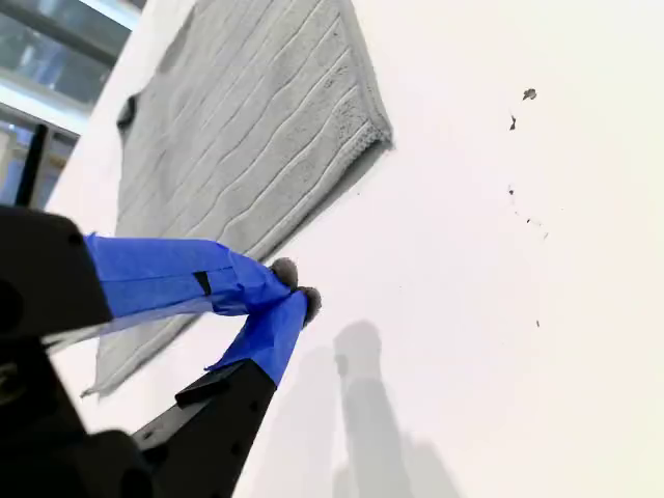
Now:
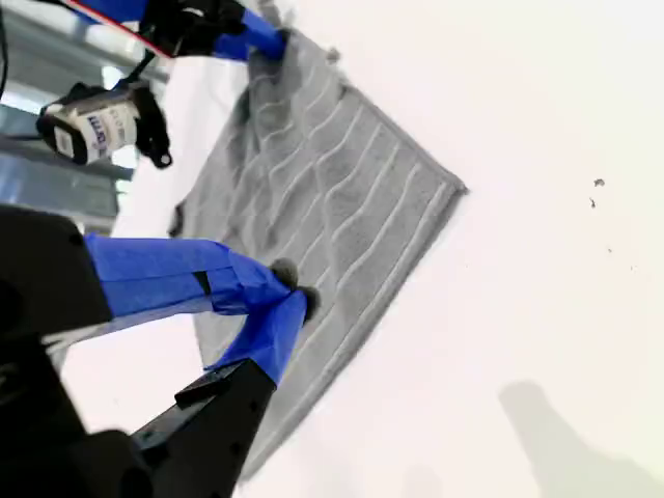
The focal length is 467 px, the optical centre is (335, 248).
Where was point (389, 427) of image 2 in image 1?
hidden
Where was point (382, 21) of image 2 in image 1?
out of view
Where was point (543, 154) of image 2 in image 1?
[475, 59]
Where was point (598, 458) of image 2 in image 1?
[421, 468]
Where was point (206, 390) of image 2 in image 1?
on the gripper
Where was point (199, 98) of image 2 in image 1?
out of view
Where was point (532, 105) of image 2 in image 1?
out of view
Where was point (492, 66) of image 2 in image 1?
out of view
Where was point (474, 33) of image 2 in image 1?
out of view
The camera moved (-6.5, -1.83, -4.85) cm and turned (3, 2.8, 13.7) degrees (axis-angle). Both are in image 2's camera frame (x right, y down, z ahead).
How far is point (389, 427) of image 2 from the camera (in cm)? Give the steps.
In image 1: hidden, so can't triangulate
Estimated depth ≈ 24.4 cm
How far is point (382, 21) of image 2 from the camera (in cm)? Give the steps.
In image 1: out of view, so can't triangulate
Estimated depth ≈ 28.6 cm
